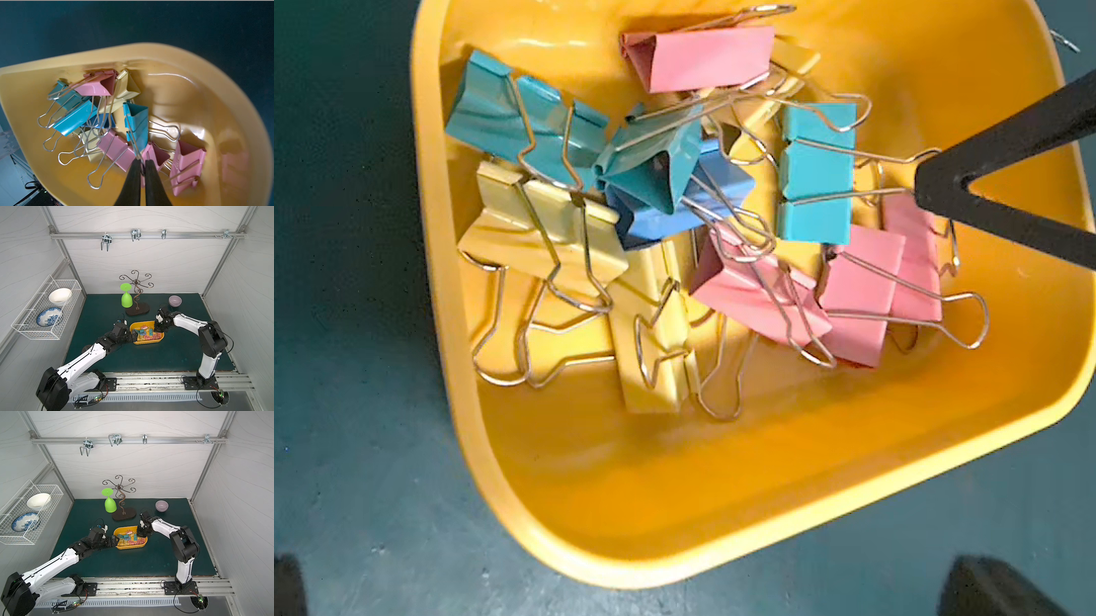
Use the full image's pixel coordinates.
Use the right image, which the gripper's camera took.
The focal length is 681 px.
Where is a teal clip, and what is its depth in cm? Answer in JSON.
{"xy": [813, 171], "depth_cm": 25.7}
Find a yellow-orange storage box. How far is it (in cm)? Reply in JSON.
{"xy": [715, 516], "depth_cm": 17.9}
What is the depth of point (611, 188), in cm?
21.5
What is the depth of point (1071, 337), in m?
0.25
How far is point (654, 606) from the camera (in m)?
0.23
